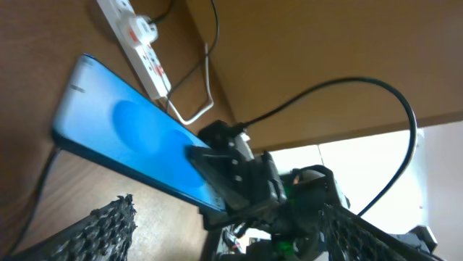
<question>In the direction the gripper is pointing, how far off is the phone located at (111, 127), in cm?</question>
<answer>about 6.2cm</answer>
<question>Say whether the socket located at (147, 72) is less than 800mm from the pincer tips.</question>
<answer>yes</answer>
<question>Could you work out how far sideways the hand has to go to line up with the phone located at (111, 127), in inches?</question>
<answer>left 2.9in</answer>
